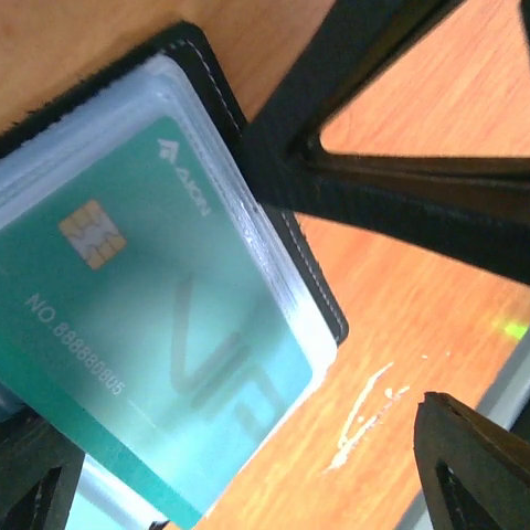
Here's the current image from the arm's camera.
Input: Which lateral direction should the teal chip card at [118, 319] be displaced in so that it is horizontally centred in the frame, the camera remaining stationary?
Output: right
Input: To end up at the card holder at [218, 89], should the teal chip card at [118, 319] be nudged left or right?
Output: right
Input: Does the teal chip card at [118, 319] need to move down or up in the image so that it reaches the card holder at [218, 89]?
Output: up
